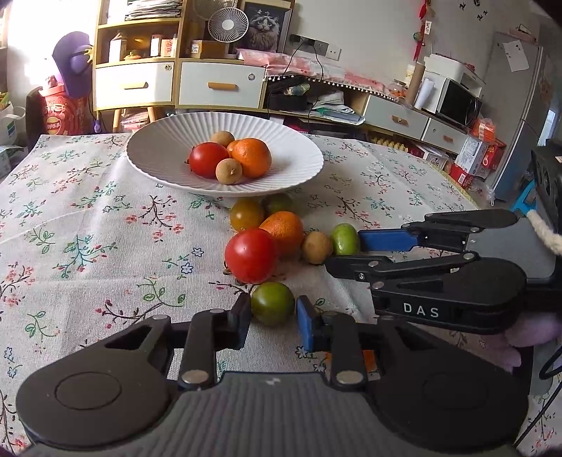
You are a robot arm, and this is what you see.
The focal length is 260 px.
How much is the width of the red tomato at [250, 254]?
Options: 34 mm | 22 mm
34 mm
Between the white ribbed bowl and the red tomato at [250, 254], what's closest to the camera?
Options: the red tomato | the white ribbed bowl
the red tomato
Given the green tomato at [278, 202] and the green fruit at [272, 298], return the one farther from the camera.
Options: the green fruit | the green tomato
the green tomato
